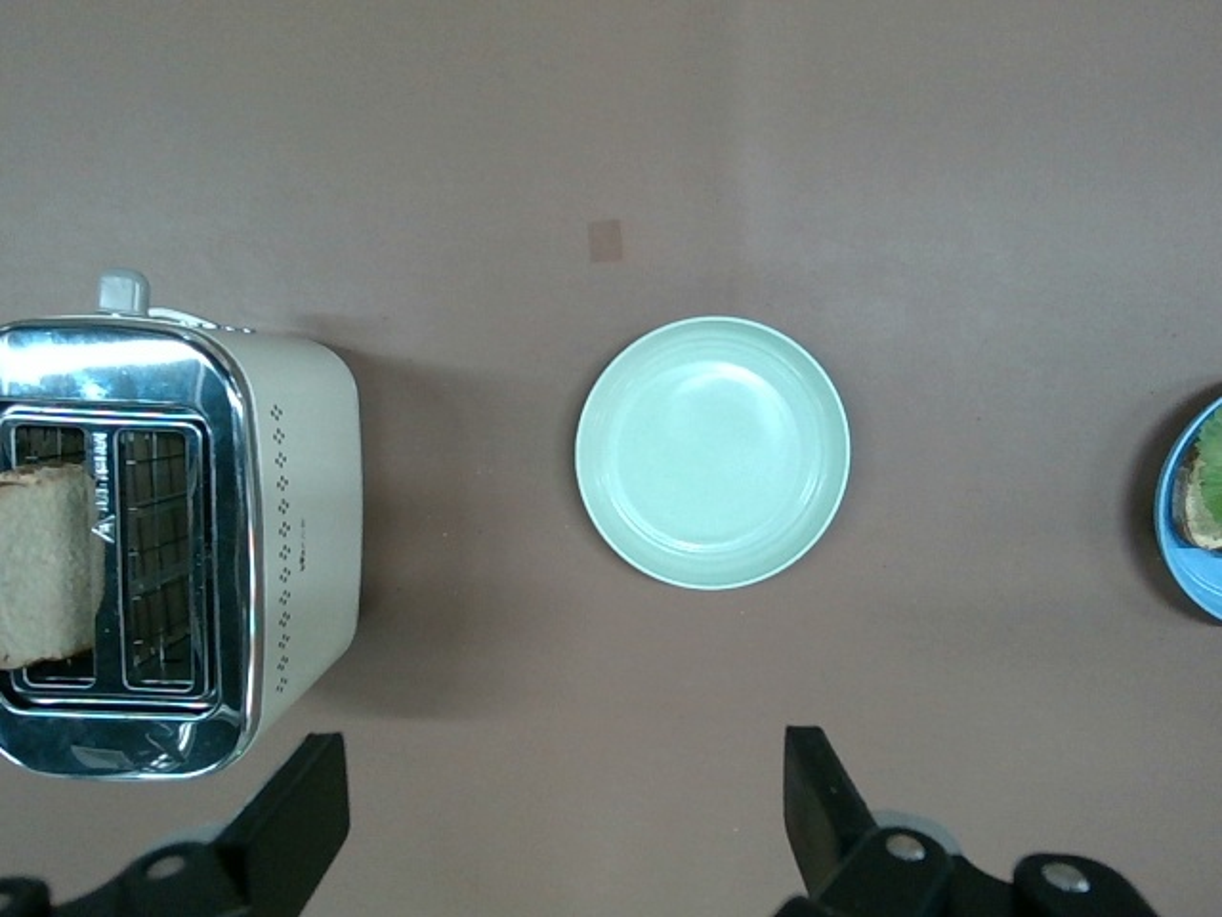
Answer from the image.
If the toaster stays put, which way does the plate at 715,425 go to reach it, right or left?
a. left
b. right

a.

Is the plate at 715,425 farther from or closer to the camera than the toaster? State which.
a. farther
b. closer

a.

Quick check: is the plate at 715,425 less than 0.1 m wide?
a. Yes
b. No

b.

